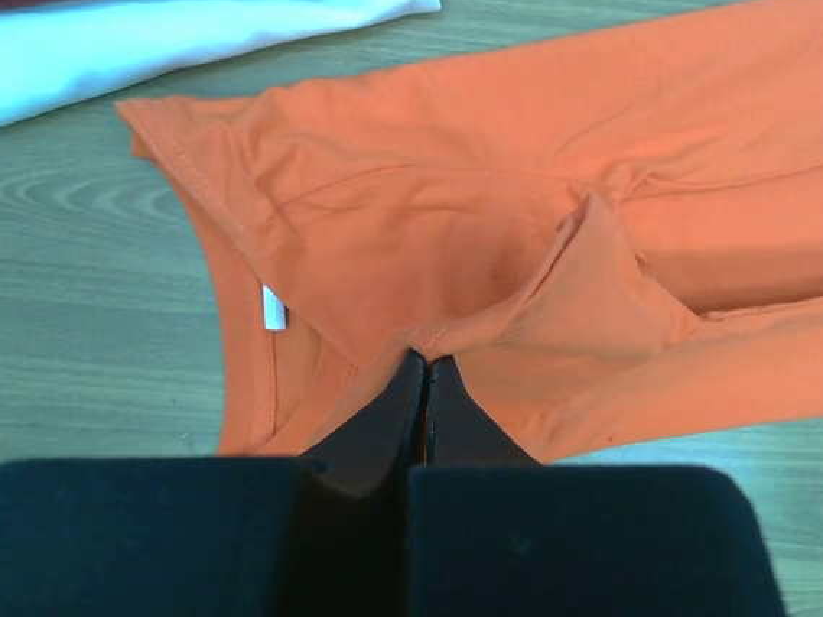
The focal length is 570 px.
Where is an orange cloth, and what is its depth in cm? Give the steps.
Position in the image: (644, 221)
Endpoints: (516, 48), (582, 452)
Apparent size = √((582 − 516)² + (452 − 48)²) = 409 px
Physical size ≈ 22.3 cm
Distance = focal length × physical size ÷ apparent size = 570 × 22.3 ÷ 409 = 31.1 cm
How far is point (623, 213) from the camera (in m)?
0.31
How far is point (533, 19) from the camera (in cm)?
30.5
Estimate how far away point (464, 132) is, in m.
0.31
